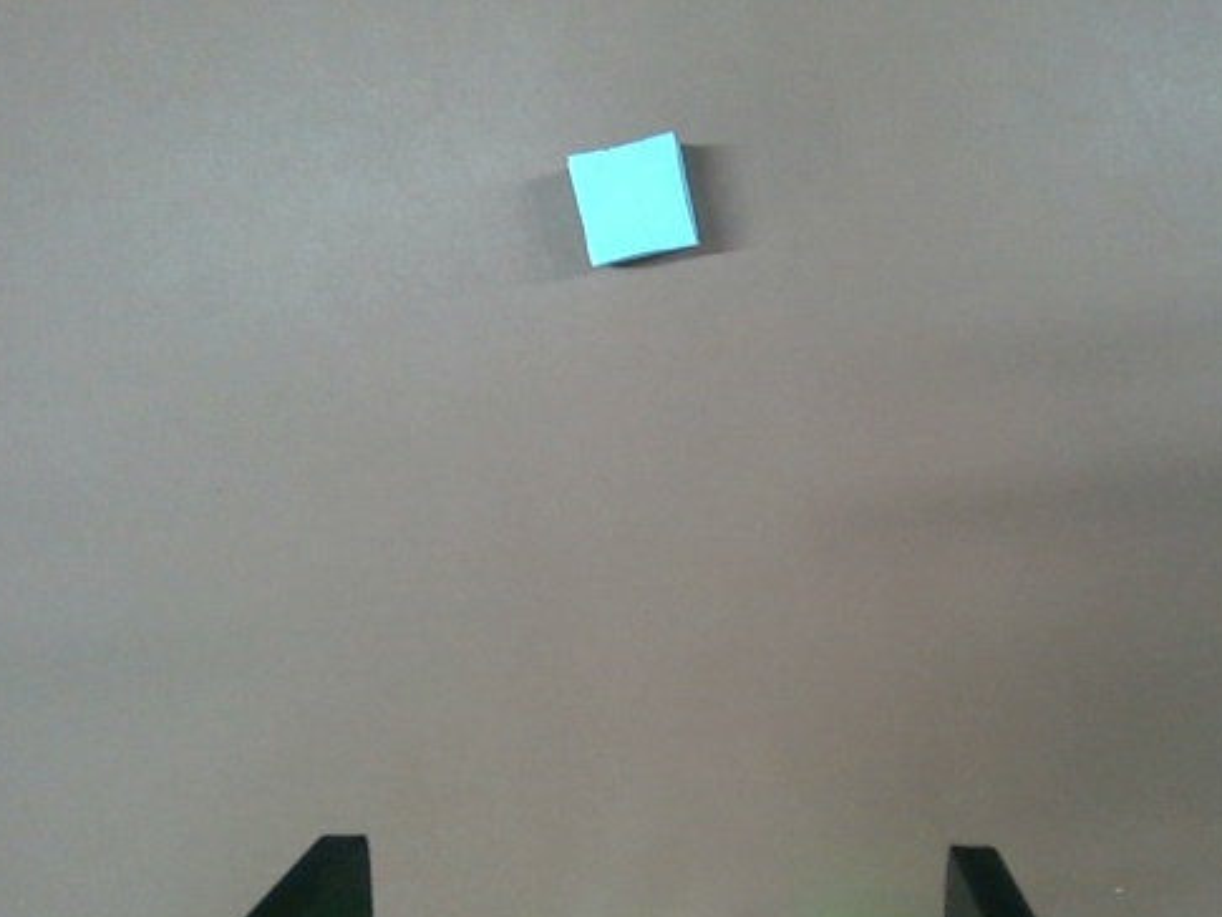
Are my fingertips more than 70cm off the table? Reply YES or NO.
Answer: NO
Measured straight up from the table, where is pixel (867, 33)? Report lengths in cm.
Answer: About 0.0cm
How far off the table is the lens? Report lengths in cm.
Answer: About 61.3cm
